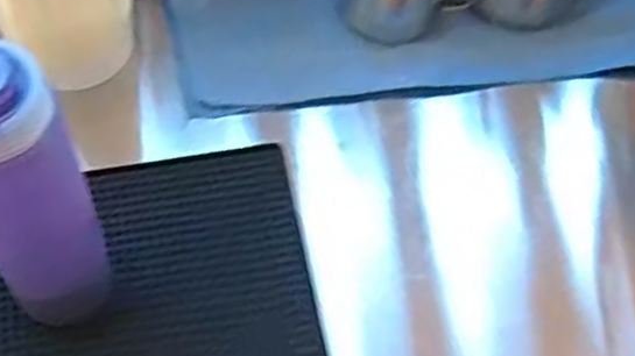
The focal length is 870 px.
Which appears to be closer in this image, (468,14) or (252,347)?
(252,347)

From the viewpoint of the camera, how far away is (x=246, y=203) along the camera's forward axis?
0.60 m

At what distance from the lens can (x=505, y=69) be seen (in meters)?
0.70

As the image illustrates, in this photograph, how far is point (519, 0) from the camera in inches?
27.41

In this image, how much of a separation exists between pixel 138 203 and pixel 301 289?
0.13m

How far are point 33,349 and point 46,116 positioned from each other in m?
0.24

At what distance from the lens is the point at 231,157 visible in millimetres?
619

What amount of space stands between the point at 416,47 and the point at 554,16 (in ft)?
0.38

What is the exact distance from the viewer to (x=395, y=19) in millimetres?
682

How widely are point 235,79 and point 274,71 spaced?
0.03 metres

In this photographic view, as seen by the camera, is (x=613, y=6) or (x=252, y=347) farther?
(x=613, y=6)

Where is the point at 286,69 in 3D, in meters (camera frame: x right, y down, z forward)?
(-0.025, -0.085, 0.679)

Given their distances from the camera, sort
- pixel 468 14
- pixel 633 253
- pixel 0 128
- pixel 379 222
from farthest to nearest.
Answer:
pixel 379 222 → pixel 633 253 → pixel 468 14 → pixel 0 128

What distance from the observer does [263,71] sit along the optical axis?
26.55 inches

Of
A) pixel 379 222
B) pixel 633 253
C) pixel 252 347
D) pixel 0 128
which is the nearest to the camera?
pixel 0 128

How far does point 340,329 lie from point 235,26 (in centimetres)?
70.5

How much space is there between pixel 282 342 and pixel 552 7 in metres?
0.35

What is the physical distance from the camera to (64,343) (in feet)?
1.93

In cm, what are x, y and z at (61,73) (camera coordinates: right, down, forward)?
(-18.7, -7.6, 62.2)

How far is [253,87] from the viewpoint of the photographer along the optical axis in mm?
660

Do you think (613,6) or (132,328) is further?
(613,6)

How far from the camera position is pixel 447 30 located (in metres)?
0.70

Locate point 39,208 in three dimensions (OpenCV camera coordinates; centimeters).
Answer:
(-14.8, 1.6, 45.1)
